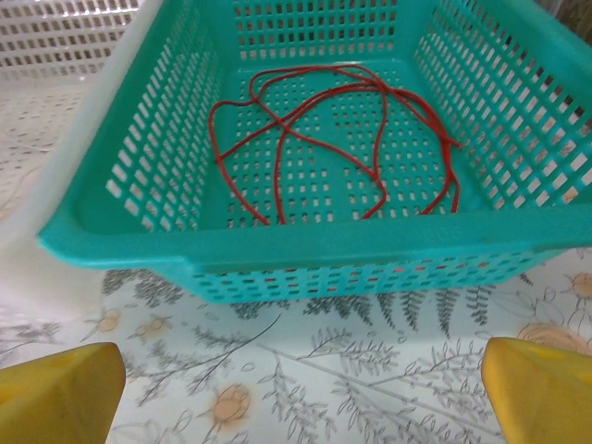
Operator: Please determine whether pixel column 150, row 83 is closer to the camera than pixel column 348, row 189. Answer yes or no.
Robot: yes
Operator: How far does pixel column 10, row 129 lie from the point of view of this shot (cm)?
Robot: 34.3
Operator: What's the camera depth reading for pixel column 490, row 171 (cm)?
Robot: 24.7
Operator: Camera-to-pixel column 478, row 36 range (cm)?
Robot: 27.1
Operator: How far away does pixel column 495, row 172 sit from the point where this was shot (cm)?
Robot: 24.3
Operator: I'm wondering how far pixel column 495, row 172 is from pixel column 490, row 171. Report lengths in cm.
Robot: 0.4
Operator: depth of pixel column 535, row 250
Report lengths in cm.
Robot: 12.0
